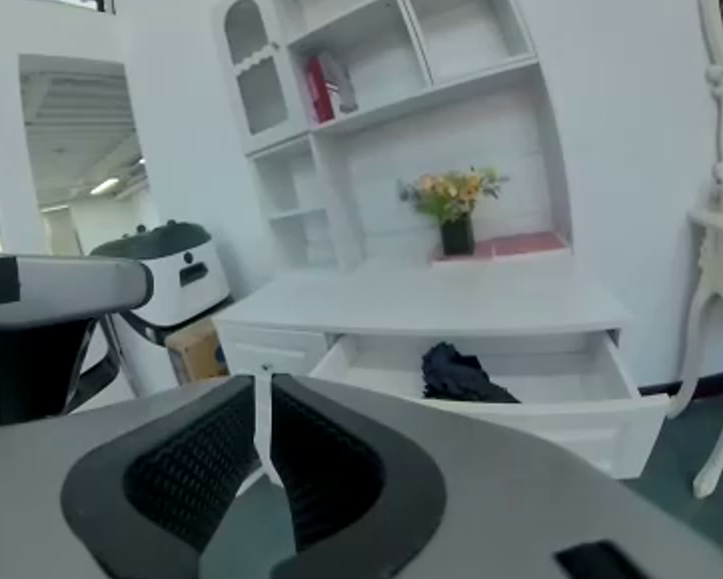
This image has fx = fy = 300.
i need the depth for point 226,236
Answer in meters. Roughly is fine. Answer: 1.50 m
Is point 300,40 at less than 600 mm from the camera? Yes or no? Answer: No
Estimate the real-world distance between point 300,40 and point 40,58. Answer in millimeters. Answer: 1720 mm
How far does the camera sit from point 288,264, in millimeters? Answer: 1199 mm
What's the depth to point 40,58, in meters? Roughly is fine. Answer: 0.77 m
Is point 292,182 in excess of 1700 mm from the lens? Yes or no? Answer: No
